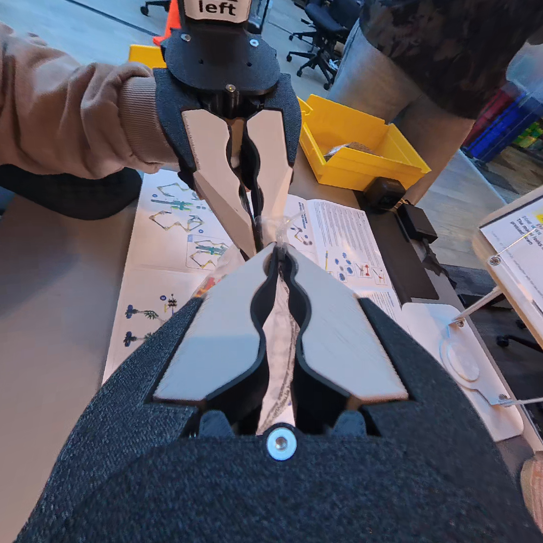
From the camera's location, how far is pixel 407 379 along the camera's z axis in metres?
0.066

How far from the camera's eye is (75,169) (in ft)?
1.015

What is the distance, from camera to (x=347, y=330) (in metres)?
0.081

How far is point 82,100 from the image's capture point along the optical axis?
10.36 inches

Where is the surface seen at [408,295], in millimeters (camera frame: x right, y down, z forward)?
(265, 46, 496)

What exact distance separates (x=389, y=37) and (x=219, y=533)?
0.932 metres

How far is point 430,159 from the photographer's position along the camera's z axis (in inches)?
32.84

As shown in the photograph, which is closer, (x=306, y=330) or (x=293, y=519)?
(x=293, y=519)

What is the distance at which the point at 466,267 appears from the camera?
2.008 meters

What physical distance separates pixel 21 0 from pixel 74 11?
0.310 meters

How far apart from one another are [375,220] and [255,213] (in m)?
0.516

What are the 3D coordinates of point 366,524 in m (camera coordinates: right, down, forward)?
(0.015, 0.040, 0.041)

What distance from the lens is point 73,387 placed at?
9.99 inches

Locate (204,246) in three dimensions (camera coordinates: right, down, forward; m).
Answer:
(-0.097, -0.036, 0.391)

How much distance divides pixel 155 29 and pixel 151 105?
10.041 ft

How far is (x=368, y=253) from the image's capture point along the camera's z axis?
1.671 ft

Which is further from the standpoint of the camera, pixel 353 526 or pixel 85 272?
pixel 85 272

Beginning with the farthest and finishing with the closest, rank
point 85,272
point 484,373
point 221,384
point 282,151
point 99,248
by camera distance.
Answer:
point 484,373, point 99,248, point 85,272, point 282,151, point 221,384

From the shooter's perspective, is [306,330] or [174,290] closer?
[306,330]

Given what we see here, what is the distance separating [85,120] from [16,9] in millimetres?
2661

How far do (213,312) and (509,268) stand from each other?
42.2 centimetres

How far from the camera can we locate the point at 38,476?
0.215 metres

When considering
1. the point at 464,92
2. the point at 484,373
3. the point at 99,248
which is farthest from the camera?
the point at 464,92
